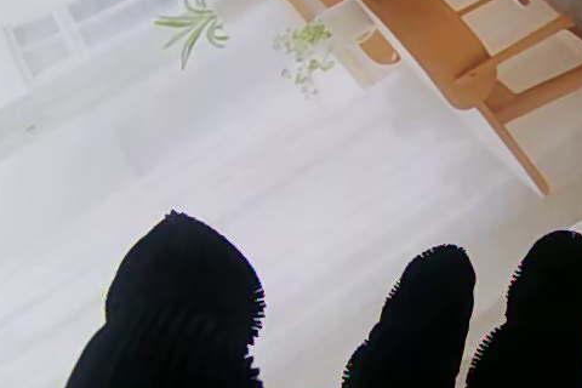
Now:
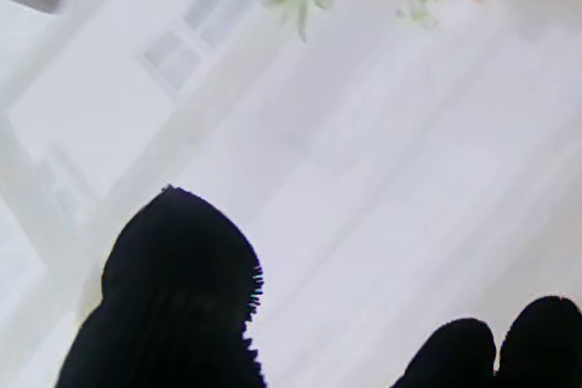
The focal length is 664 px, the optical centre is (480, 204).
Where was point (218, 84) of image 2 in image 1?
[81, 82]
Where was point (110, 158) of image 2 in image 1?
out of view
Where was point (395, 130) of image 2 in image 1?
[244, 181]
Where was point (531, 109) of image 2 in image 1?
[380, 200]
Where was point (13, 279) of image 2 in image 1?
out of view
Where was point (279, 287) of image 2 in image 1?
[66, 306]
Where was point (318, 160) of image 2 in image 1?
[155, 188]
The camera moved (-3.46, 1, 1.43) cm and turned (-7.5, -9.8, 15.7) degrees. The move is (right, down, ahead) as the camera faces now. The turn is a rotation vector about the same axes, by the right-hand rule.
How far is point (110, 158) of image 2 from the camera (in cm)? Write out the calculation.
Same point in image 1: out of view, so can't triangulate
Estimated depth ≈ 59.6 cm
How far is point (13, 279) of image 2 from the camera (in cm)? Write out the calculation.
Same point in image 1: out of view, so can't triangulate
Estimated depth ≈ 59.3 cm
